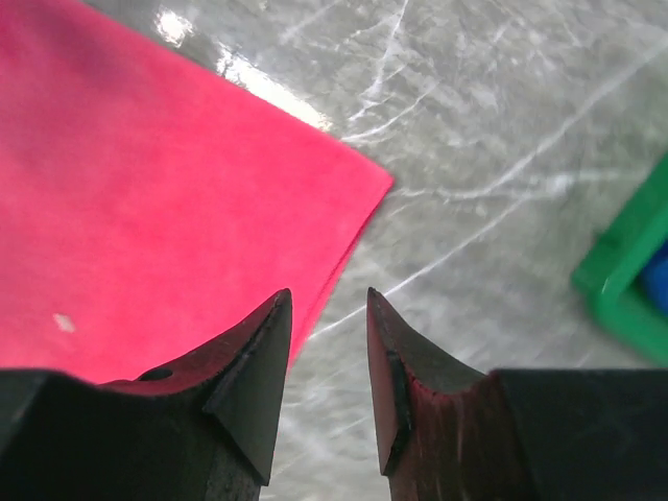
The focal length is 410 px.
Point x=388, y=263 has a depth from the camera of 29.1cm.
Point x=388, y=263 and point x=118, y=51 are 23.3cm apart.
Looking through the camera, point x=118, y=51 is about 27.3cm away.
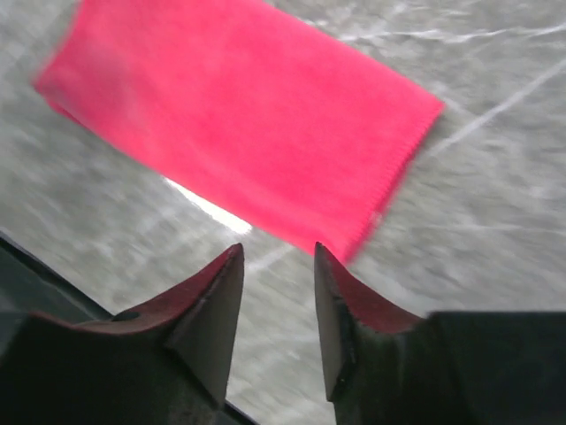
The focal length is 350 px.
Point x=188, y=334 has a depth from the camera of 7.4cm.
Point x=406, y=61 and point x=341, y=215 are 12.8cm apart.
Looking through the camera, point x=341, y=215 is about 26.6cm away.
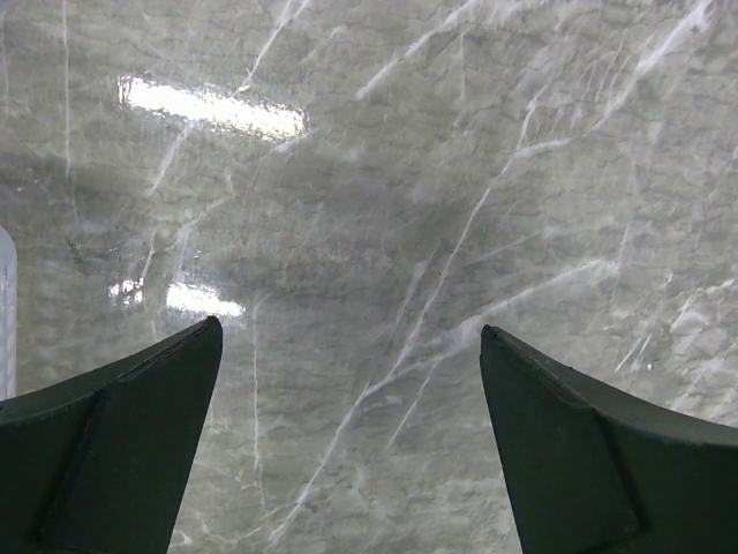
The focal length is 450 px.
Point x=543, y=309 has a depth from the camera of 24.8cm.
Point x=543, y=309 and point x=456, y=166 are 9.4cm apart.
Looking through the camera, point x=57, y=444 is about 7.2cm away.
